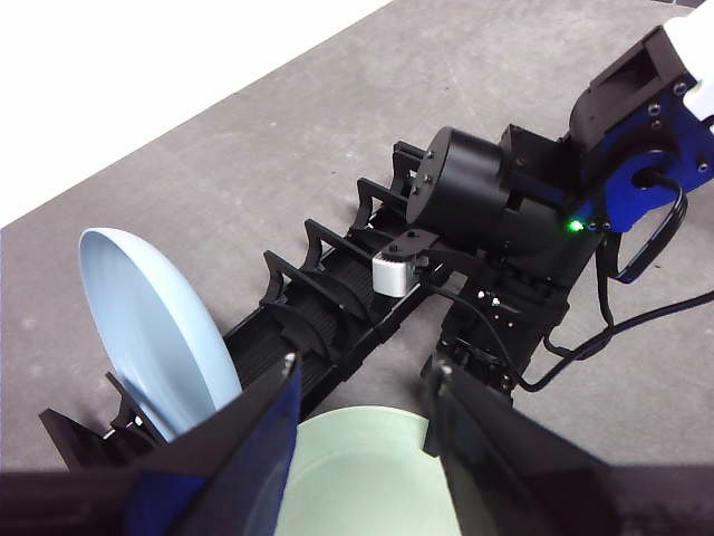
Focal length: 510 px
Query: I want to know how far the green plate at 368,470 is from the camera. Tell me briefly.
Result: That's 39.0 centimeters.
Query: Depth of the blue plate at 146,324 from the viewer? Tell me briefly.
Result: Roughly 40.3 centimeters.
Query: For this image, is pixel 99,343 less than 70 centimeters away from the camera? True or false?
Result: true
Query: Where along the depth axis is the rack at 336,303, counting from the camera? Tell me briefly.
Result: Around 41.5 centimeters.
Query: What's the depth to pixel 634,24? Tell me briefly.
Result: It's 77.2 centimeters away.
